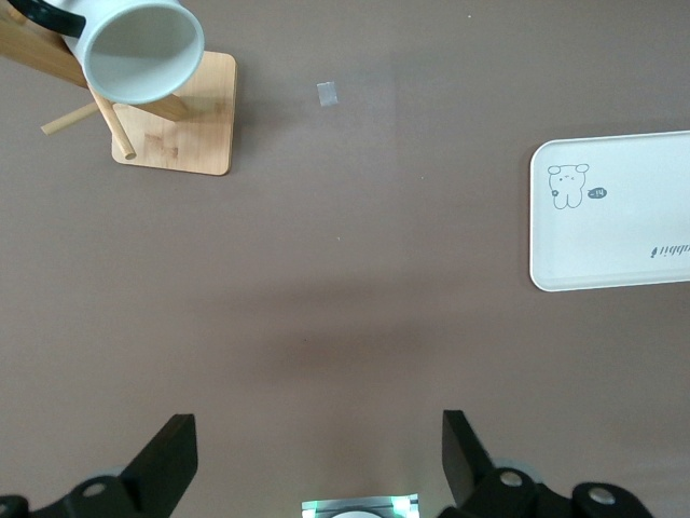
how far till the fingertips are even with the cup
Tell me briefly.
The cup: 20.5 centimeters.

In this image, is the black handle less than 60 centimeters from the tips of the fingers?
yes

Which way must you shift to be aligned with the cup: left or right? Tell me briefly.
Left for the cup.

